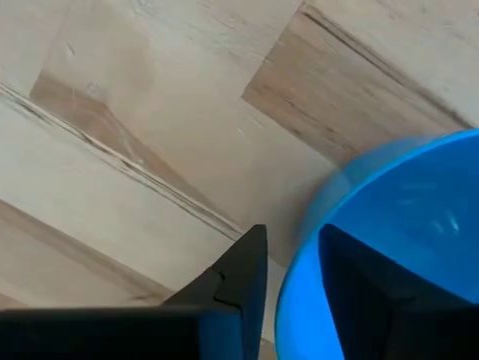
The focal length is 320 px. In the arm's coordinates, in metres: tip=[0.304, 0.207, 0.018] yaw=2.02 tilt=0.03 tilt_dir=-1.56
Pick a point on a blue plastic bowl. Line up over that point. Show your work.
Blue plastic bowl: at (458, 201)
Going straight down, the gripper lands at: (294, 204)
Gap right in the image: about 0.067 m
Gap up in the image: about 0.002 m
Image right, in the arm's axes = (cos(yaw), sin(yaw)) = (cos(2.02), sin(2.02)) = (-0.434, 0.901)
Image up, in the arm's axes = (-sin(yaw), cos(yaw)) = (-0.901, -0.434)
Move = gap right * image right + gap up * image up = 0.067 * (-0.434, 0.901) + 0.002 * (-0.901, -0.434) = (-0.031, 0.059) m
Goal = tip + move = (0.304, 0.207) + (-0.031, 0.059) = (0.273, 0.266) m
Length of the move = sqrt((-0.031)^2 + 0.059^2) = 0.067 m
Lined up before the move (within 0.02 m)? 0.067 >= 0.02, so no
